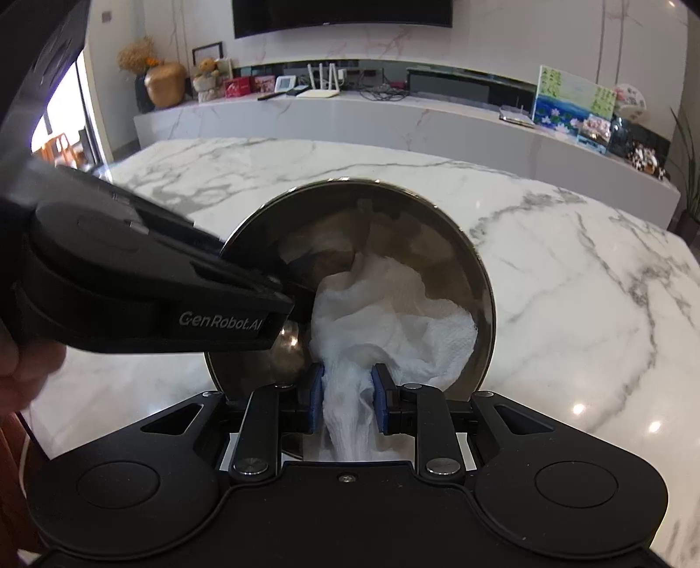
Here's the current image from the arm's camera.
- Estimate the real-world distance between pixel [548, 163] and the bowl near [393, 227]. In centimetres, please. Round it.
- 137 centimetres.
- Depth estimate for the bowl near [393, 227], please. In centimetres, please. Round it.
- 14 centimetres.
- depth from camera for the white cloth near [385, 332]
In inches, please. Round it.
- 6 inches.
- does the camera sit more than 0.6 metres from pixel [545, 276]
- No.
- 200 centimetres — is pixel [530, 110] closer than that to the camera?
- Yes.
